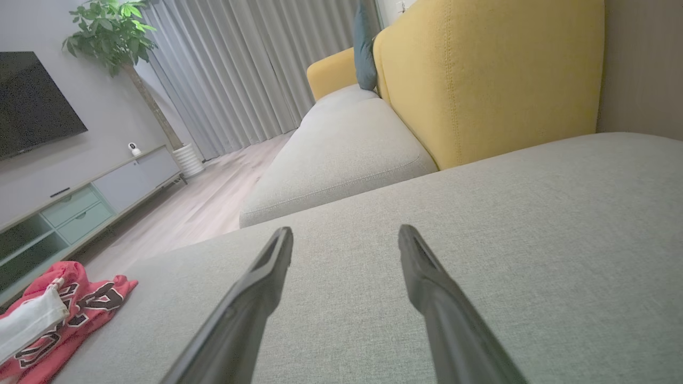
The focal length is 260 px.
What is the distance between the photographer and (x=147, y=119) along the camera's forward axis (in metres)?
3.104

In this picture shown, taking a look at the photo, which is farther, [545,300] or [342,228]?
[342,228]

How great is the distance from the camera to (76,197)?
1884 mm

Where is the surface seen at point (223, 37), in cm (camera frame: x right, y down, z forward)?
(-150.2, -223.6, 325.6)

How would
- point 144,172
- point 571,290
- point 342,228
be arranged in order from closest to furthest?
point 571,290
point 342,228
point 144,172

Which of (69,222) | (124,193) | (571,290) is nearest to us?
(571,290)

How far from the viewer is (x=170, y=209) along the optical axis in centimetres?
233.2

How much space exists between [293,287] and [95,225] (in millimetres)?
2486

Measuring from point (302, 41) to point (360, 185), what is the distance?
3.397 meters

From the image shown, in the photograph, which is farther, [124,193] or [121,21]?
[121,21]

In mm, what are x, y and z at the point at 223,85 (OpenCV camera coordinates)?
(-1617, -1753, 3540)

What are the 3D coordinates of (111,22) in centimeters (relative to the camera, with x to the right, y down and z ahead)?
(-227.7, -189.1, 244.8)

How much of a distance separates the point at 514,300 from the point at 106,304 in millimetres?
555

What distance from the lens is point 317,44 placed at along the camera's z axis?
129.00 inches

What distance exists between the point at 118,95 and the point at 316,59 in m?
2.322

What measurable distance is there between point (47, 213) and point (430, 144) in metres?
2.449

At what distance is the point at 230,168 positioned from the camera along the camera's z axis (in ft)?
9.745

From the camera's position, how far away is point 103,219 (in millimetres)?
2040

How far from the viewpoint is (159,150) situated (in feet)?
9.068

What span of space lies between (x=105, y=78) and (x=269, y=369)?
12.643 feet

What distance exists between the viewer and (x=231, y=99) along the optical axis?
11.922 ft

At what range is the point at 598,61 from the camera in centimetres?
45.1
